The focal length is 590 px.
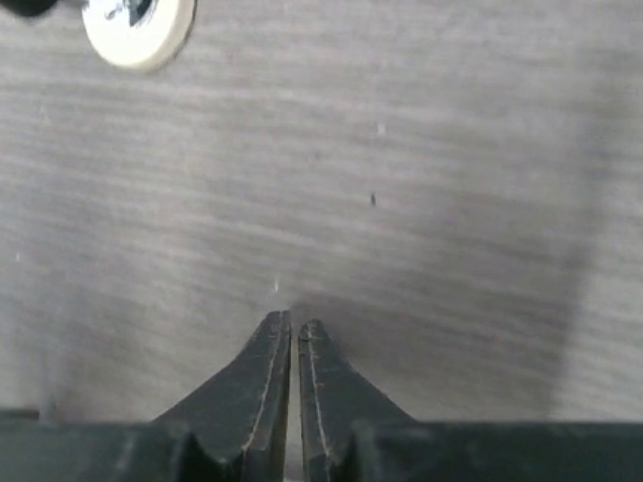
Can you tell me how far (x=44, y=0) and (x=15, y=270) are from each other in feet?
0.358

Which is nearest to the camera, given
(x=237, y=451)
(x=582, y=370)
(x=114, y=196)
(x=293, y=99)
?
(x=237, y=451)

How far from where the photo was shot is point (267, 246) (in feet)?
0.514

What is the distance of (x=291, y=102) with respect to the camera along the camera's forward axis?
15.1cm

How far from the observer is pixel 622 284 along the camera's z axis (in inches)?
4.72

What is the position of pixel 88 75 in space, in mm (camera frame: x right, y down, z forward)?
(-73, -52, 182)

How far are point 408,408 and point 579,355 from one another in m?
0.041

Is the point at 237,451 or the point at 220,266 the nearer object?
the point at 237,451

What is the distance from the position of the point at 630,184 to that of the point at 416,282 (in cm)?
4.9

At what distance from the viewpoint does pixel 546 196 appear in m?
0.125

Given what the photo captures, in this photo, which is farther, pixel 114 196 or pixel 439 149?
pixel 114 196

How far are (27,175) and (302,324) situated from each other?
115 millimetres

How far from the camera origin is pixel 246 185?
0.158 m

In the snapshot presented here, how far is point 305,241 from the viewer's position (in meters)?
0.152

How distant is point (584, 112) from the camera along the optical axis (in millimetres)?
121

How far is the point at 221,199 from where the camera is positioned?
0.533 feet

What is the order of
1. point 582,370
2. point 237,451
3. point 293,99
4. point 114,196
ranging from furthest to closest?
point 114,196 → point 293,99 → point 582,370 → point 237,451

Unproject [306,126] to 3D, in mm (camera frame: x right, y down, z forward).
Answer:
(-4, -29, 149)

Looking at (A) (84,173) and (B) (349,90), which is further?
(A) (84,173)

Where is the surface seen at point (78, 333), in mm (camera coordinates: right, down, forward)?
(-82, 31, 192)

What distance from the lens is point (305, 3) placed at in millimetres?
147
